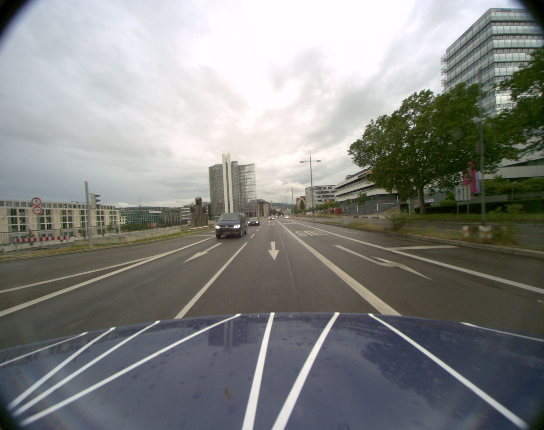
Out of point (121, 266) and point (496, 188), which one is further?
point (496, 188)

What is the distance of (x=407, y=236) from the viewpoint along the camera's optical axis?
37.1 feet

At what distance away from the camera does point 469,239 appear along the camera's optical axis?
757 cm

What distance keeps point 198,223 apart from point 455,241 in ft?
75.5

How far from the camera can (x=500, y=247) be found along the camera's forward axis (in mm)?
6896

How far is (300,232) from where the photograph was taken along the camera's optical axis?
2131 cm

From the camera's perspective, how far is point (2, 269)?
778 cm

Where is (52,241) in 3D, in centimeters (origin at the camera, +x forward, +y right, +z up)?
(1342, -1547, -174)

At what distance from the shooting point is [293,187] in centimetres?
7901

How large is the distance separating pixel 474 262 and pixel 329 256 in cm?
531

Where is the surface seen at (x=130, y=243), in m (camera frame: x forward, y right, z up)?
(13.08, -9.78, -1.77)

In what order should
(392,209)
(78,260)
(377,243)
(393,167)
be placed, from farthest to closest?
1. (392,209)
2. (393,167)
3. (377,243)
4. (78,260)

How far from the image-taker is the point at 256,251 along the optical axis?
363 inches

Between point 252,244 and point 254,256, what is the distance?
3.32m

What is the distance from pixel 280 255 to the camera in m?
9.24

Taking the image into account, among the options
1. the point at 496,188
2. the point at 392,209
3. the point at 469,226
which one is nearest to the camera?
the point at 469,226

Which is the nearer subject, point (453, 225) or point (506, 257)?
point (506, 257)

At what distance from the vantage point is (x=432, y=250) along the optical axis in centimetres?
890

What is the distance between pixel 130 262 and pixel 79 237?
16.6m

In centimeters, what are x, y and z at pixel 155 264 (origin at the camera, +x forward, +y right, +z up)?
(724, -444, -180)

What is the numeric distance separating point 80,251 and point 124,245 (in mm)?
2201

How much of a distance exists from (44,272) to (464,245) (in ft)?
52.1

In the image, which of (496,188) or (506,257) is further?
(496,188)
